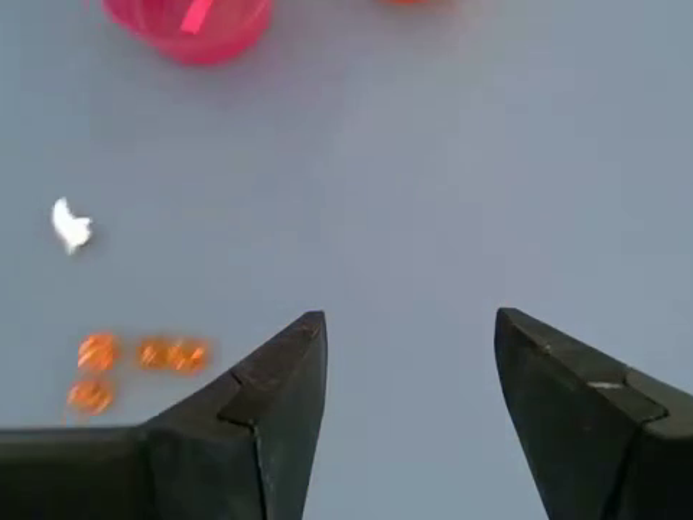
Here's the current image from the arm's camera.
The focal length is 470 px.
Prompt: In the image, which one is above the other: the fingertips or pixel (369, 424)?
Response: the fingertips

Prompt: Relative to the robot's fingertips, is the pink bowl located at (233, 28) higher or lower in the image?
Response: higher

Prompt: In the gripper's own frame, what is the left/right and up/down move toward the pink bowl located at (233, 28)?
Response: left 101 mm; up 92 mm

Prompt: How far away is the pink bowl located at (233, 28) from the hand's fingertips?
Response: 295 mm

